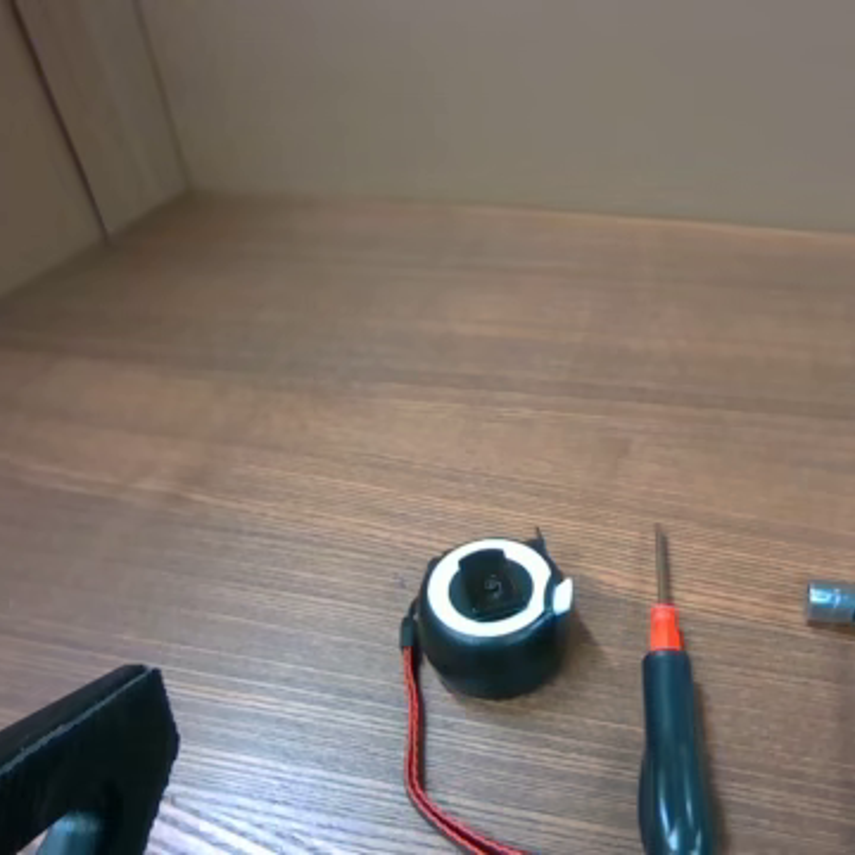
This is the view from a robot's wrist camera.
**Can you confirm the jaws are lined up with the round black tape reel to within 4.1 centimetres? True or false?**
false

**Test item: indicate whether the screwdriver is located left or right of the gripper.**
right

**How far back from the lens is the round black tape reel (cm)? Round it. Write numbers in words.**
twenty-seven centimetres

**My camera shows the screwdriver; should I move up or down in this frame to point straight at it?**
down

